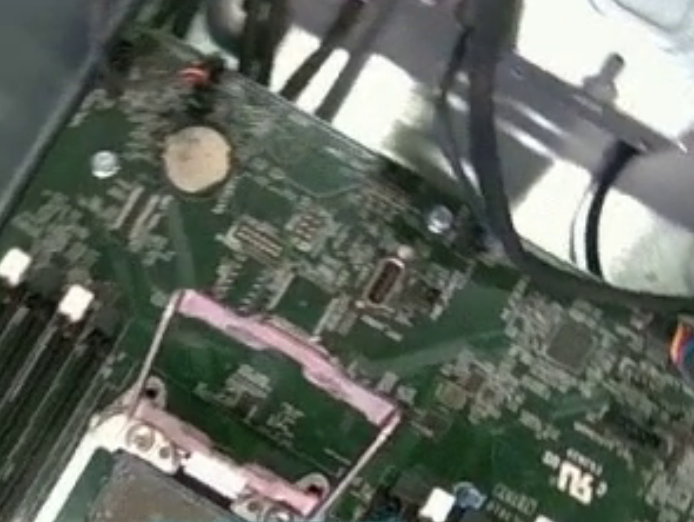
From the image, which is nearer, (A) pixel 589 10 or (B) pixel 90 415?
(A) pixel 589 10

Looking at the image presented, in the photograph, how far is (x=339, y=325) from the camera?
0.278 metres

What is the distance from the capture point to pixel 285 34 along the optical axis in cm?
30.5

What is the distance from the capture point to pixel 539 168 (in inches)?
12.01

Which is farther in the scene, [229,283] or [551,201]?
[551,201]

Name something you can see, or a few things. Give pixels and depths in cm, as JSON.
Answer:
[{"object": "green motherboard", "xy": [579, 379], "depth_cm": 28.4}, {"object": "cpu cover", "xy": [269, 410], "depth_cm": 27.2}]

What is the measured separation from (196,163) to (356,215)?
0.050 m

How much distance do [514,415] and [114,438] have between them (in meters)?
0.117

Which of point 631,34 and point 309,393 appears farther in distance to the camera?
point 309,393

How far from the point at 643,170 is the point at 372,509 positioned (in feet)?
0.447

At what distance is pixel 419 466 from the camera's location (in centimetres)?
27.4

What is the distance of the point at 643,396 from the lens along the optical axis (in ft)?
0.936

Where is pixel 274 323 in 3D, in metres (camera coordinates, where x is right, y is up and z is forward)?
(-0.022, -0.019, 0.275)

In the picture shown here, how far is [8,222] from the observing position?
271 millimetres

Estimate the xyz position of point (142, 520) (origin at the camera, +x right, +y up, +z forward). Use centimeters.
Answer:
(-5.8, -7.5, 25.9)

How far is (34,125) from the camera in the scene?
0.854 ft

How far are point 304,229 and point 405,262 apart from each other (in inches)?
1.23

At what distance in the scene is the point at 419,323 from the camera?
28.1cm
